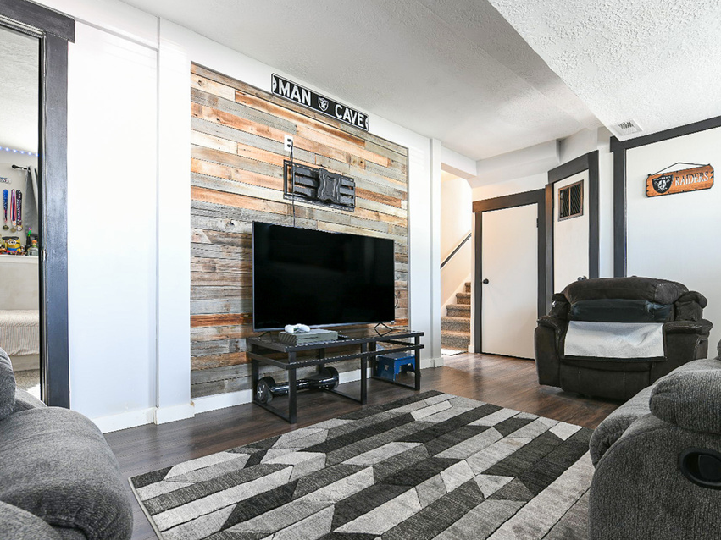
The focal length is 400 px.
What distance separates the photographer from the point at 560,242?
4.84 metres

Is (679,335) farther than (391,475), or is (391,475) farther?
(679,335)

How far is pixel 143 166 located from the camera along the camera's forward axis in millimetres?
2551

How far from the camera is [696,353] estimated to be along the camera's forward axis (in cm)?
284

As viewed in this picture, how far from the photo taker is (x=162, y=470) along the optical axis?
1.85 metres

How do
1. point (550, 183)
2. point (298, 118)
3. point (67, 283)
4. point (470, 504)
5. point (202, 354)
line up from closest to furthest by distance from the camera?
point (470, 504), point (67, 283), point (202, 354), point (298, 118), point (550, 183)

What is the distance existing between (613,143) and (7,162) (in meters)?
5.10

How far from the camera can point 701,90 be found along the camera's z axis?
3.08m

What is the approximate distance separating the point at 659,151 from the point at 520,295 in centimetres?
217

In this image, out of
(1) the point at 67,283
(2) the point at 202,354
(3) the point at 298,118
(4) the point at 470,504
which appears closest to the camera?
(4) the point at 470,504

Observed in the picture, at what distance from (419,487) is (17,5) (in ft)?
10.4

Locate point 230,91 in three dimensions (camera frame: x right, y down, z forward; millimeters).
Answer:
(-974, -1328, 2974)

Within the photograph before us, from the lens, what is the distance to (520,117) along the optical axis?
163 inches

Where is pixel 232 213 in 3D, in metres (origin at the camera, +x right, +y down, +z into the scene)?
(-0.95, -0.42, 2.96)

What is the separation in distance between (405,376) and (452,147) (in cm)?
294

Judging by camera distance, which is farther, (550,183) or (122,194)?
(550,183)

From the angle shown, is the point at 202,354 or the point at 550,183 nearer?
the point at 202,354

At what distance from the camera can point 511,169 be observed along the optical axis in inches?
212

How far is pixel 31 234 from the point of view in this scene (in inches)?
87.2

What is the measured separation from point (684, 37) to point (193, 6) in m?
2.95

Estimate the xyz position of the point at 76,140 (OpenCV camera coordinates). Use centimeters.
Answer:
(-165, -76, 231)

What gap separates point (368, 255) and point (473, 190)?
9.85ft

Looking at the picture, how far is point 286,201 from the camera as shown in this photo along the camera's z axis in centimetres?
330
